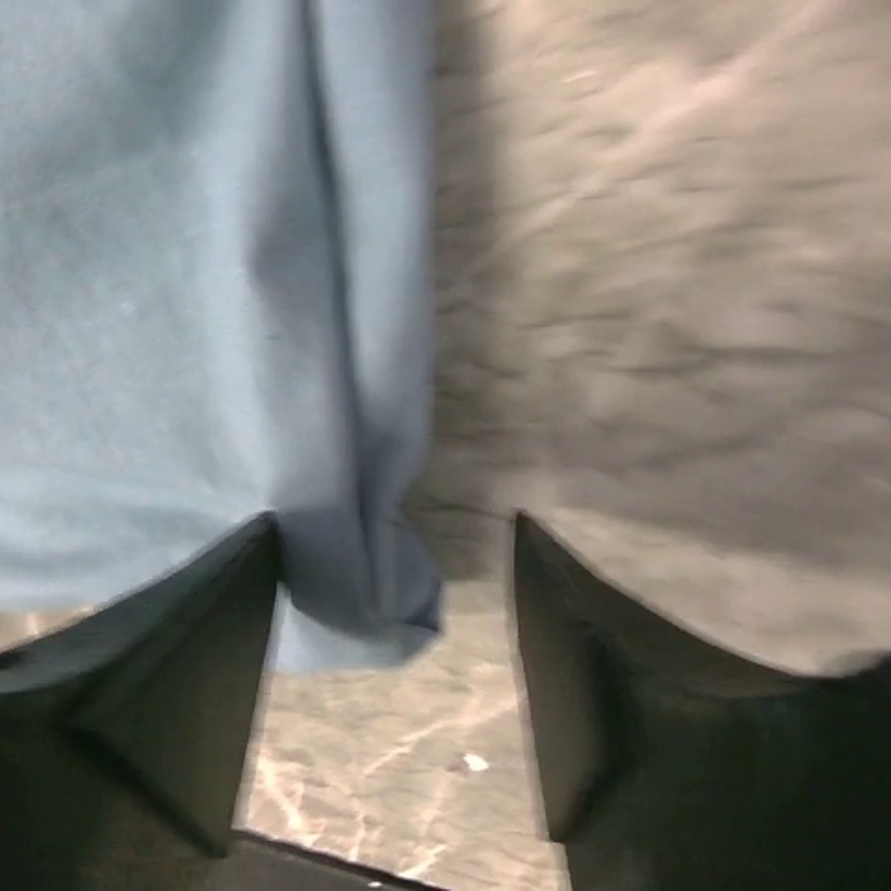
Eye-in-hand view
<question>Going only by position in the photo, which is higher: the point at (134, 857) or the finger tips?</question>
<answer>the finger tips</answer>
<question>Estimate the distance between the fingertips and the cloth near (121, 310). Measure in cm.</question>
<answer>7.9</answer>
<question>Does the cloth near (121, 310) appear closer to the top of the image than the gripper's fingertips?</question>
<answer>yes</answer>
